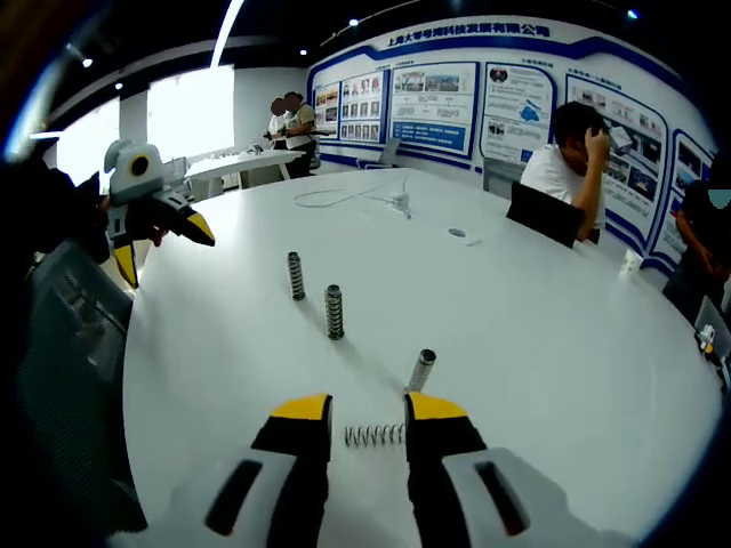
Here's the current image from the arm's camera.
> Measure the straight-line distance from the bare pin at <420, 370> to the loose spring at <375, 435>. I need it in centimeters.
Estimated: 6.1 centimeters.
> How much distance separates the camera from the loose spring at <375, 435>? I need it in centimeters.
Its depth is about 15.0 centimeters.
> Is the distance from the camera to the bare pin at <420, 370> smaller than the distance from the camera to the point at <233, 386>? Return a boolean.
True
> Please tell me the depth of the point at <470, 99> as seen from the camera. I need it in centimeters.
Looks like 163.7 centimeters.
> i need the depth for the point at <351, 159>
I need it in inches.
The point at <351, 159> sits about 133.3 inches away.
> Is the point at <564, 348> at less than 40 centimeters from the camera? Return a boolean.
True
